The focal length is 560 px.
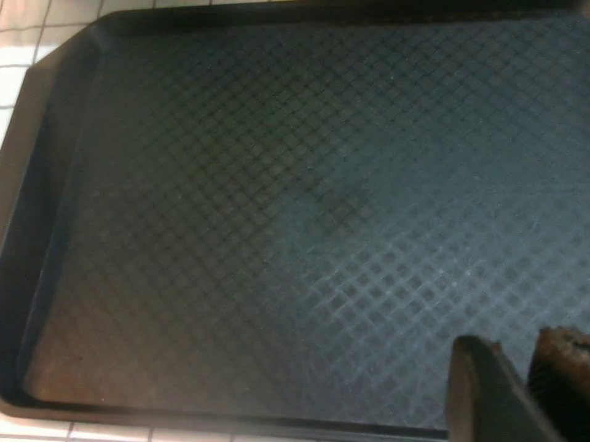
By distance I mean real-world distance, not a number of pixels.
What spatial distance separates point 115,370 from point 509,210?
257 millimetres

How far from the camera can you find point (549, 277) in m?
0.315

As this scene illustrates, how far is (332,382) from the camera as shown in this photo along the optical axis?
1.029 feet

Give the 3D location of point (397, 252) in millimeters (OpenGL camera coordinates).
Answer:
(62, -19, -337)

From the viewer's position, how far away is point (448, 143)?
0.362 metres

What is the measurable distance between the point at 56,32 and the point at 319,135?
0.248m

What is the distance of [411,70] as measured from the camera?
0.392m

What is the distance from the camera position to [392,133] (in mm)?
373

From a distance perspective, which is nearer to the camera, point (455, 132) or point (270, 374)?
point (270, 374)

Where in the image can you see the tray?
(296,202)

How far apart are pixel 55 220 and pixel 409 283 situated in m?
0.243

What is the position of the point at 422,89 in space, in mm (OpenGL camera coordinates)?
(88, 90, -383)

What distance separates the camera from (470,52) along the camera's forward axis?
0.390 meters

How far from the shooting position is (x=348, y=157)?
371mm

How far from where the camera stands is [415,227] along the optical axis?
34.2 centimetres

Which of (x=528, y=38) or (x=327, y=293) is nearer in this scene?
(x=327, y=293)

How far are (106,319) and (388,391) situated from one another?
18.0 cm

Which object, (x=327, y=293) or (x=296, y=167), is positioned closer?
(x=327, y=293)
